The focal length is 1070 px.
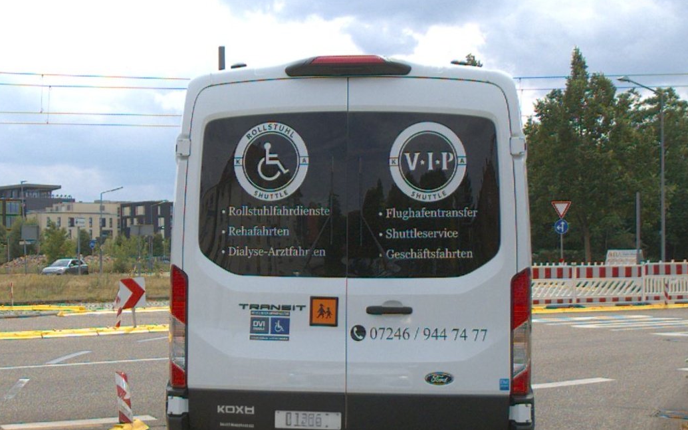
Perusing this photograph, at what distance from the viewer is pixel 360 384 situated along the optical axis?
17.6 feet

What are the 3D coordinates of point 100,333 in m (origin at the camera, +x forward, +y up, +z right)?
(17.86, -1.90, -4.12)

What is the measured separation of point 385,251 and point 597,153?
192ft

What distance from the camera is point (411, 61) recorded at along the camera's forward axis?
218 inches

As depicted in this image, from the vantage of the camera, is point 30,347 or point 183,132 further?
point 30,347

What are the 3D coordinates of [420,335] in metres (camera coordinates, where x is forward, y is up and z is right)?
(5.44, -0.58, 0.38)

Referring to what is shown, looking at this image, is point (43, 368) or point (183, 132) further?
point (43, 368)

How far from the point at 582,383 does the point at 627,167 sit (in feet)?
173

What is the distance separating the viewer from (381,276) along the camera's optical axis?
542cm

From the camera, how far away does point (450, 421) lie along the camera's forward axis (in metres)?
5.40

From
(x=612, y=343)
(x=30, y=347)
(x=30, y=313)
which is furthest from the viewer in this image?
(x=30, y=313)

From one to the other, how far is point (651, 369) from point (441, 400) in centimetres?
907

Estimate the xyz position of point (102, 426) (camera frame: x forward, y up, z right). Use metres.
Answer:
(9.31, -1.78, -2.14)

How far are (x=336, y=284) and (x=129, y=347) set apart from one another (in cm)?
1107

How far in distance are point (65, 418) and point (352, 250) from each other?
206 inches

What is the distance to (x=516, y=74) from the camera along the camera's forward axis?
5.63 meters

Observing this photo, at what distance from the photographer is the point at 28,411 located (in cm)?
1007

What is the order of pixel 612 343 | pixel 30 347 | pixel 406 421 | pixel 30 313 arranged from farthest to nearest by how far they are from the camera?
pixel 30 313 → pixel 612 343 → pixel 30 347 → pixel 406 421

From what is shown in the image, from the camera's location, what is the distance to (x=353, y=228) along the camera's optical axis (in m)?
5.57

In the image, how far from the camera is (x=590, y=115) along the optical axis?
60.2 m

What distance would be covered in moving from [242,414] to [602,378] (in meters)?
8.32

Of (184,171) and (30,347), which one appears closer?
(184,171)

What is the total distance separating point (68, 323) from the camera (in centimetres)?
2040
